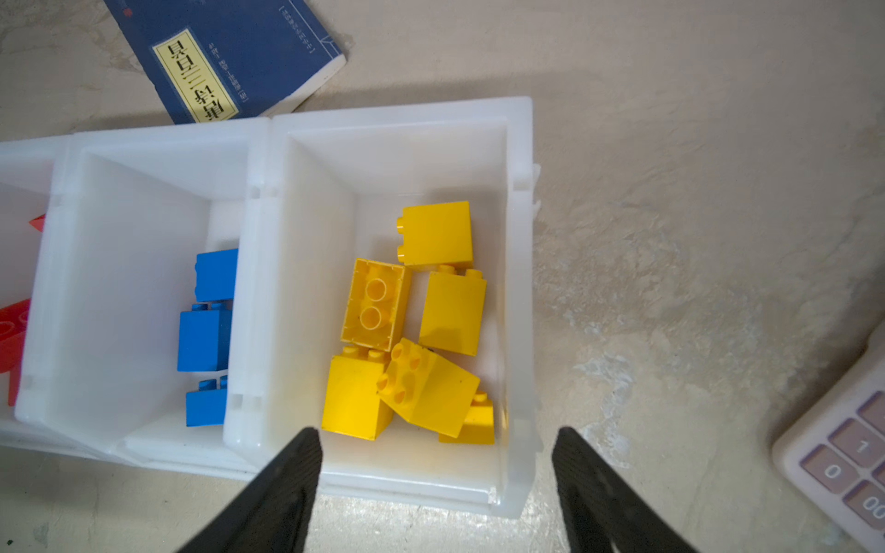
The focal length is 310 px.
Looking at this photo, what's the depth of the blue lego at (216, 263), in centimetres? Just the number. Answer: 21.5
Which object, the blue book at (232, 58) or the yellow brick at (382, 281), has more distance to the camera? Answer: blue book
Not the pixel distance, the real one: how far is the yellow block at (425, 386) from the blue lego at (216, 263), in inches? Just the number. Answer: 6.7
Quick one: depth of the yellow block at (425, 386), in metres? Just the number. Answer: 0.151
